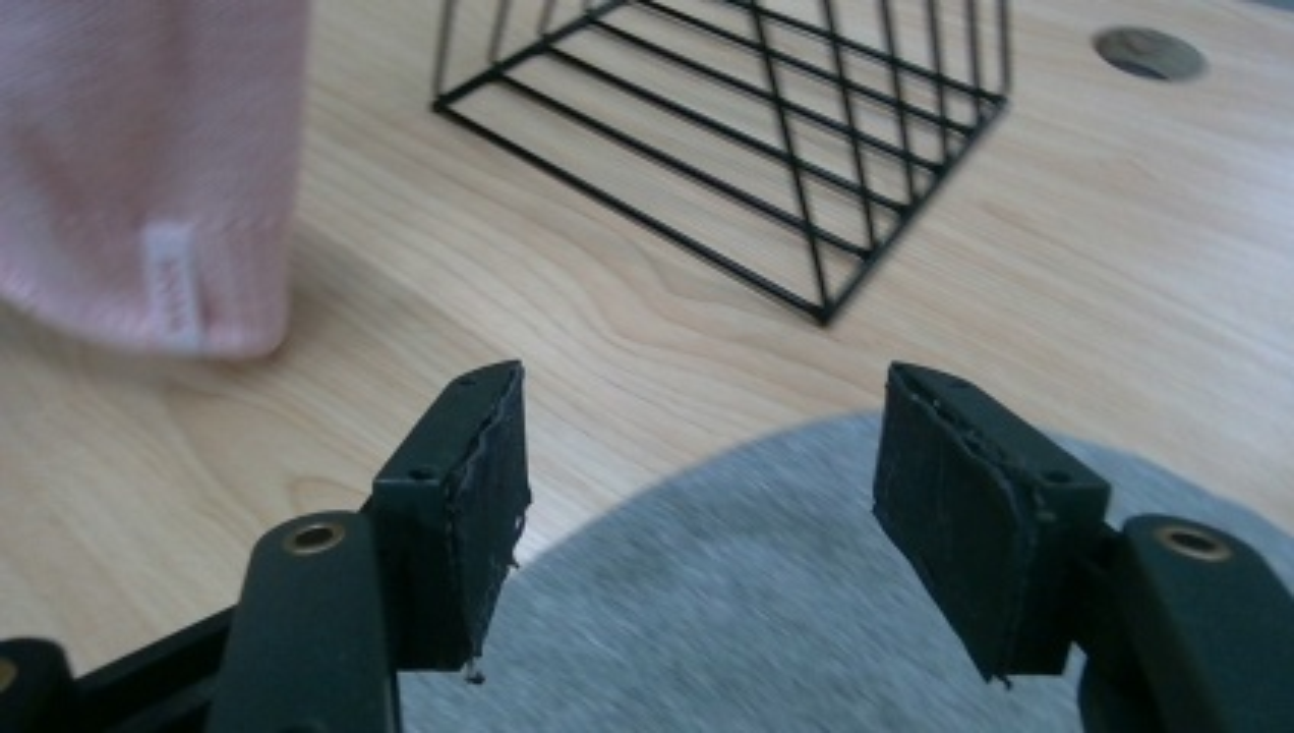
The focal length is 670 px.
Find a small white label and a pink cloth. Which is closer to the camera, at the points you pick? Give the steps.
Small white label: pixel (169, 236), depth ≈ 18.0 cm
Pink cloth: pixel (151, 83), depth ≈ 15.7 cm
Comparison: 15.7 < 18.0
Closer: pink cloth
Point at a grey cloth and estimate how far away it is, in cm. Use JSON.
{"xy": [730, 612], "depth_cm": 15.8}
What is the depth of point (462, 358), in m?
0.206
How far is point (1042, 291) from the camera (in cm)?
22.5
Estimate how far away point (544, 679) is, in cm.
14.8
